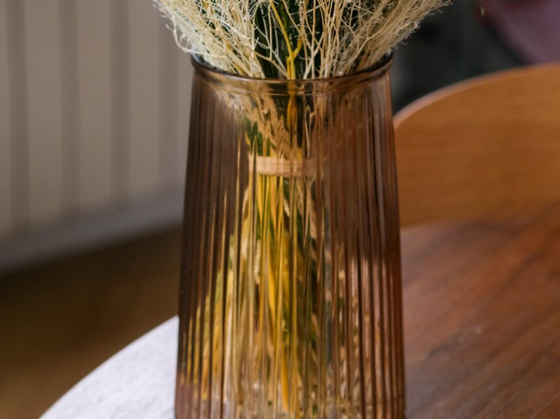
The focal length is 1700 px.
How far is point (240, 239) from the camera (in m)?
0.910
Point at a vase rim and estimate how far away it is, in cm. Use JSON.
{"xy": [295, 82], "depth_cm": 87.9}
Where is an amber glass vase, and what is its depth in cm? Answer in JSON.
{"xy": [289, 270], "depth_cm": 90.6}
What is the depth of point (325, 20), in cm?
86.7
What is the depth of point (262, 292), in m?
0.910
